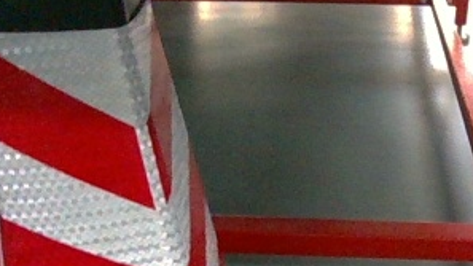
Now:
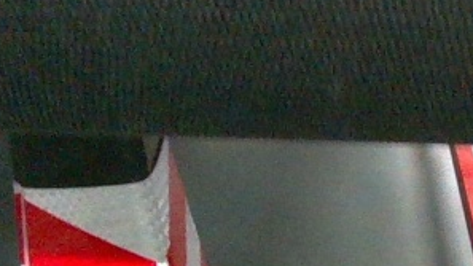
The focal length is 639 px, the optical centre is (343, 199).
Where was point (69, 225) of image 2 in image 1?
[34, 77]
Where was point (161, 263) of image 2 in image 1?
[141, 130]
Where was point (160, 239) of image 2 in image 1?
[139, 101]
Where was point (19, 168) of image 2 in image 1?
out of view
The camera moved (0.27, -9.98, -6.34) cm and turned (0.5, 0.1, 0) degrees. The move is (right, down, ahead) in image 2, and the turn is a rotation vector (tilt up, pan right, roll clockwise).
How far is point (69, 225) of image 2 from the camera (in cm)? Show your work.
In image 1: (34, 77)
Lens distortion: small
With the camera's turn undone = (34, 77) rotated by (-0.5, -0.1, 0) degrees = (33, 83)
Parallax in y = 83 - 225 = -142 px
Pixels from centre = 83 - 199 = -116 px
Depth = (focal length * move down - pixels from centre * move ahead) / parallax = (639 * (-9.98) - (-116) * (-6.34)) / (-142) = (-6377.22 - 735.44) / (-142) = -7112.66 / (-142) = 50.1 cm
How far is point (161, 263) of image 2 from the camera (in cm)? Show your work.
In image 1: (141, 130)
Lens distortion: small
With the camera's turn undone = (141, 130) rotated by (-0.5, -0.1, 0) degrees = (140, 136)
Parallax in y = 136 - 263 = -127 px
Pixels from centre = 136 - 199 = -63 px
Depth = (focal length * move down - pixels from centre * move ahead) / parallax = (639 * (-9.98) - (-63) * (-6.34)) / (-127) = (-6377.22 - 399.42) / (-127) = -6776.64 / (-127) = 53.4 cm
